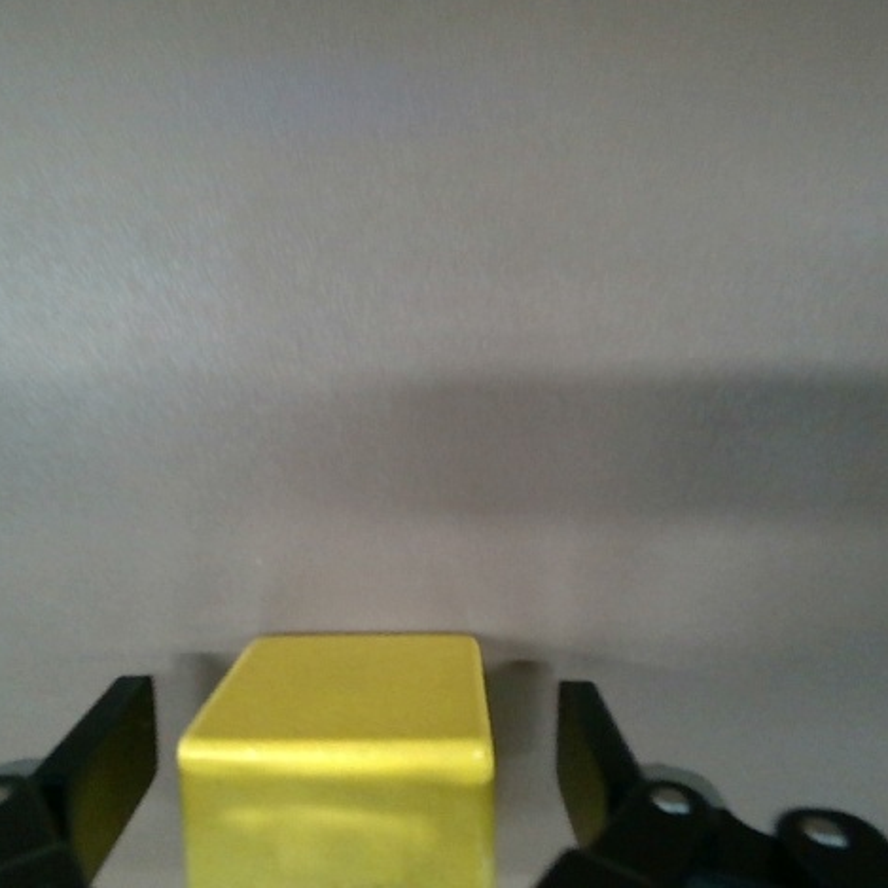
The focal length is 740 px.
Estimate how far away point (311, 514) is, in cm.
15.6
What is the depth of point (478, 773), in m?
0.111
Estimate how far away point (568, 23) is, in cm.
14.4
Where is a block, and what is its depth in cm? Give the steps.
Pixel: (337, 763)
Edges: (178, 761), (493, 761)
Span in pixels = 493 − 178 = 315 px
Actual span ≈ 4.9 cm
Distance = focal length × actual span ÷ span in pixels = 740 × 4.9 ÷ 315 = 11.5 cm
